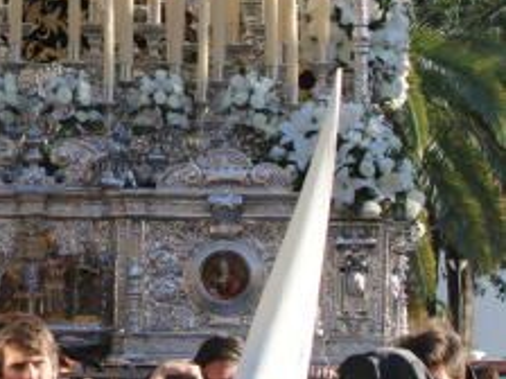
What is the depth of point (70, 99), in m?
14.37
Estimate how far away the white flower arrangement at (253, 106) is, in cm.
1417.2
